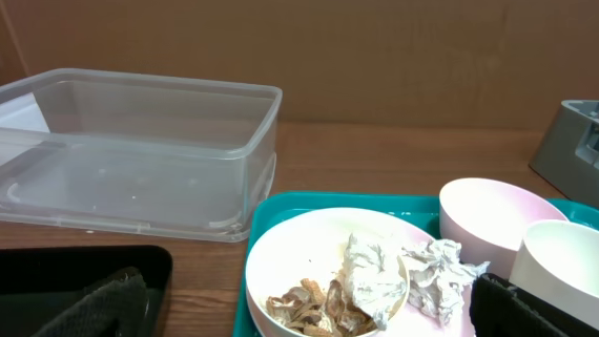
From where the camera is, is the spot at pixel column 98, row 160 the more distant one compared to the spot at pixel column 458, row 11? nope
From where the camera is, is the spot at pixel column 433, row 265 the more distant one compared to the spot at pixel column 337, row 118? nope
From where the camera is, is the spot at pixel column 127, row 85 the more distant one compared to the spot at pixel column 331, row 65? nope
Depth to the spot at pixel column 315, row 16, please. around 52.2 centimetres
